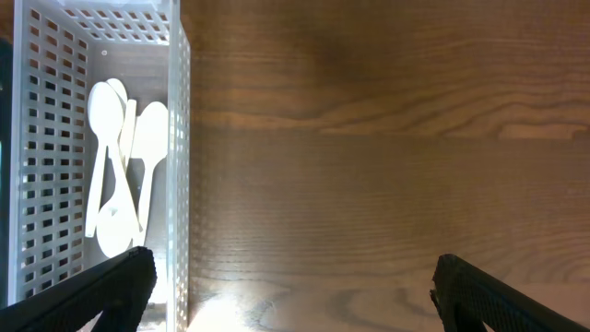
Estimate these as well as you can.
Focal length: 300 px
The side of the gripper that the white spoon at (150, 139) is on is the left.
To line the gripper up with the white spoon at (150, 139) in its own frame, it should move 0.15 m to the left and 0.04 m down.
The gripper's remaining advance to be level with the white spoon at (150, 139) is 0.23 m.
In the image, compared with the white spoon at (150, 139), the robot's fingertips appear lower.
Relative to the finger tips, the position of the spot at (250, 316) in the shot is lower.
